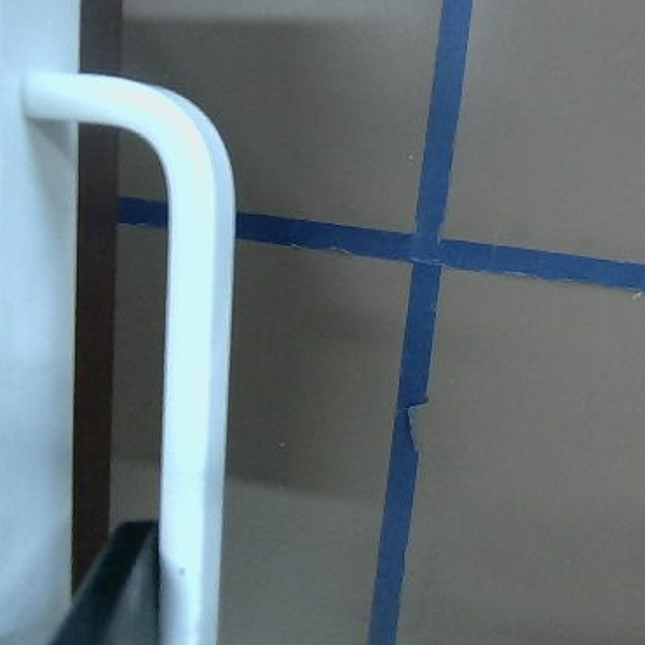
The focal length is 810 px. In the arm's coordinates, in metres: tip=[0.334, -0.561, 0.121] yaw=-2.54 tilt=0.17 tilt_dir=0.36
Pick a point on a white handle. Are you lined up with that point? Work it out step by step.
White handle: at (33, 91)
Spot straight below the gripper: (442, 384)
Error right in the picture ≈ -0.058 m
Error up in the picture ≈ 0.086 m
Picture right, in the arm's axes = (cos(yaw), sin(yaw)) = (cos(-2.54), sin(-2.54)) = (-0.824, -0.566)
Picture up, in the arm's axes = (-sin(yaw), cos(yaw)) = (0.566, -0.824)
Move = error right × picture right + error up × picture up = -0.058 × (-0.824, -0.566) + 0.086 × (0.566, -0.824) = (0.096, -0.038) m
Goal = tip + move = (0.334, -0.561) + (0.096, -0.038) = (0.430, -0.599) m
Distance to move = √(0.096² + (-0.038)²) = 0.103 m
Lined up (within 0.02 m)? 0.103 ≥ 0.02, so no
